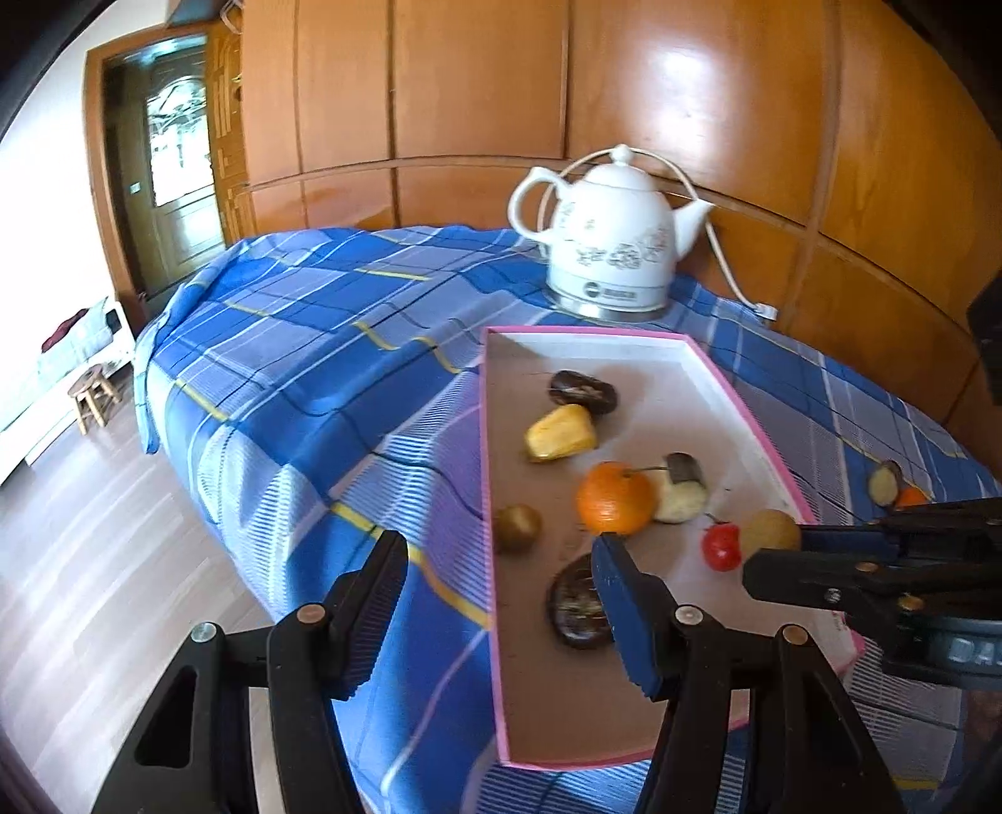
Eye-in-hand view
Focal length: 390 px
How far is the red cherry tomato from me, looking through this camera, in millimeters? Roughly is fine. Write numbers in words.
one hundred sixty-nine millimetres
Quick check: how far is the red cherry tomato at 721,541 from the dark wrinkled fruit at 568,386, in millimeters? Roughly is fine. Write numbers in words.
one hundred thirty-three millimetres
I need the width of the small brown-green round fruit at 516,524. [millimeters] Roughly is fine. Write numbers in words.
twenty-three millimetres
For the dark wrinkled fruit at 568,386 and the small brown-green round fruit at 516,524, whose distance to the camera is larger?
the dark wrinkled fruit
